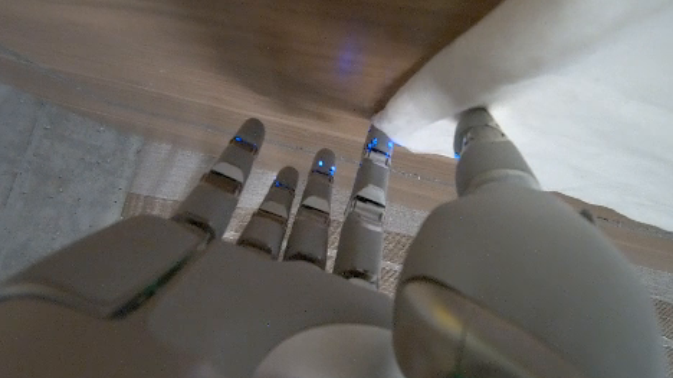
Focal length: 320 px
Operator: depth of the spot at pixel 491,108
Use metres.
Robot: 0.108 metres
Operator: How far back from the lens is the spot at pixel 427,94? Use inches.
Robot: 4.6 inches
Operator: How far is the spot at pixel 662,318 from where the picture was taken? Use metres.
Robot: 0.468 metres
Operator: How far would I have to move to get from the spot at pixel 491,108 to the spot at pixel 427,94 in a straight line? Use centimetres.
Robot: 2.3 centimetres
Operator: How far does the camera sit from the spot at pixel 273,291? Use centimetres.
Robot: 6.8 centimetres
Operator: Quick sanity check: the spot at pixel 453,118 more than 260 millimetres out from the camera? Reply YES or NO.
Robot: NO
